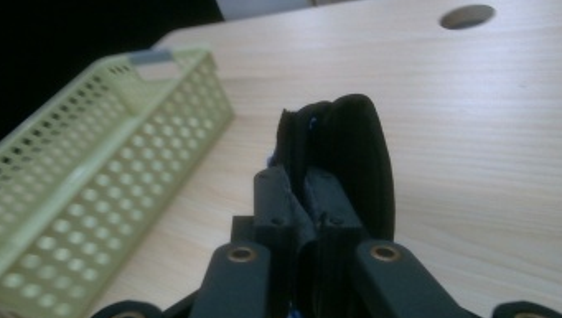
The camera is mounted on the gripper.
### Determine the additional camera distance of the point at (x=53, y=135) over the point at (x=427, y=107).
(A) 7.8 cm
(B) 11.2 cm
B

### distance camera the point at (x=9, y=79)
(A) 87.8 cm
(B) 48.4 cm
A

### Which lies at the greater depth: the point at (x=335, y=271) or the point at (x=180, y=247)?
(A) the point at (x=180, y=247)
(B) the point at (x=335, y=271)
A

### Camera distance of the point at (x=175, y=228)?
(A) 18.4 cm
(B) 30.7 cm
B

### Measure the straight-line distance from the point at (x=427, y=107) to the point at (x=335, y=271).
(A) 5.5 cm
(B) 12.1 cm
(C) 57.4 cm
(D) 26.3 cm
D

